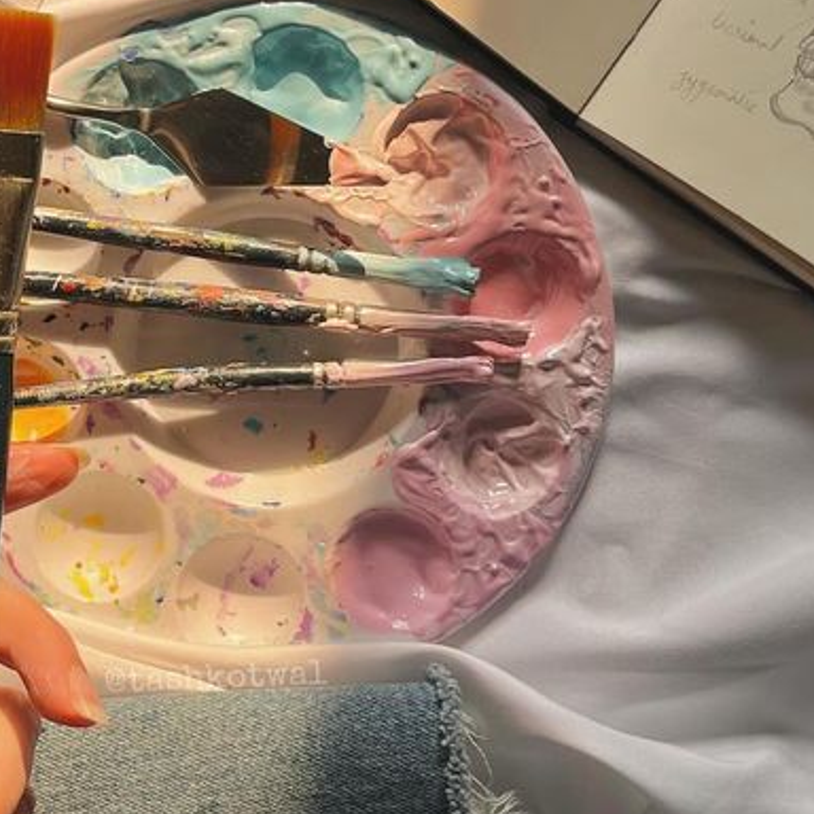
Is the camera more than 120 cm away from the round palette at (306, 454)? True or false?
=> False
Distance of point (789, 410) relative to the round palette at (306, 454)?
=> 12.5 cm
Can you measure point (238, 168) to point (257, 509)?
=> 8.7 cm
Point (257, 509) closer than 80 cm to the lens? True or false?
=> True
